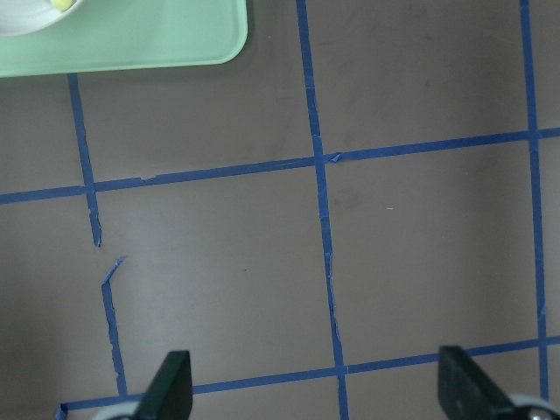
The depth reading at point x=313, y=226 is 17 inches.
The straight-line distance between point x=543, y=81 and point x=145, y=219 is 18 inches.
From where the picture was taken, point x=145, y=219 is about 17 inches away.
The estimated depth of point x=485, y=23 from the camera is 17 inches.
